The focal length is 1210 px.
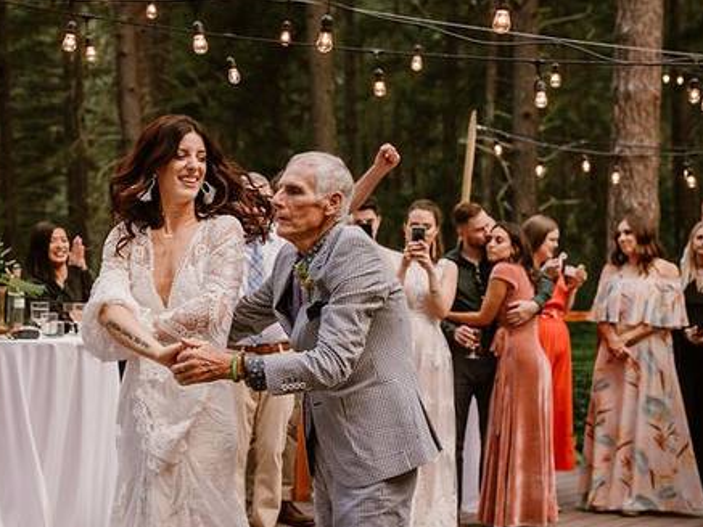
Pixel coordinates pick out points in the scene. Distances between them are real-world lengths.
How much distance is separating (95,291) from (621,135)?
6.43 meters

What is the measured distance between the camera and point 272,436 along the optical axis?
6.61 m

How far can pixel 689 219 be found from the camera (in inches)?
852

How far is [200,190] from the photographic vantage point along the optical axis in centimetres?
396

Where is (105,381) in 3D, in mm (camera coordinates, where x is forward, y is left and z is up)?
(6001, 1236, -595)

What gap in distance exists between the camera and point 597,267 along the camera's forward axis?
20.6 meters

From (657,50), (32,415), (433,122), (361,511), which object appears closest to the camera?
(361,511)

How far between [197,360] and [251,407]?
340cm

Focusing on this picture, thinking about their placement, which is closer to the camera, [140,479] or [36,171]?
[140,479]

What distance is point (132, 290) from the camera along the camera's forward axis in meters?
3.86

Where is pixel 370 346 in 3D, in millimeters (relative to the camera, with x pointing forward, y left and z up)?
(3413, -51, -232)

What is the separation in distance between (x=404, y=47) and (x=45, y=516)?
50.1 ft

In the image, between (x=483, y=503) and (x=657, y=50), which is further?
(x=657, y=50)

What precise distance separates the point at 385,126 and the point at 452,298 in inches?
655

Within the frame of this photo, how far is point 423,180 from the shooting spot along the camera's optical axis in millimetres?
20077

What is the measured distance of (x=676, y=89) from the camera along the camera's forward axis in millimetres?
20333

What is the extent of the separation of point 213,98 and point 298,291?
15346mm

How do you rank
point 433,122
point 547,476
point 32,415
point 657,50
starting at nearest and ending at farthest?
point 32,415
point 547,476
point 657,50
point 433,122

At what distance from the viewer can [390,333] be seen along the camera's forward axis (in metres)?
3.44

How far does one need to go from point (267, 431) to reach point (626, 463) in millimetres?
2773

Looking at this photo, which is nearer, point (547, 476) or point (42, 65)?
point (547, 476)

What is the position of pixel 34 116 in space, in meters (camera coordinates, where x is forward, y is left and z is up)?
(19.97, 5.30, 2.47)

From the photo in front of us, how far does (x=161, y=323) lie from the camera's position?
12.4ft
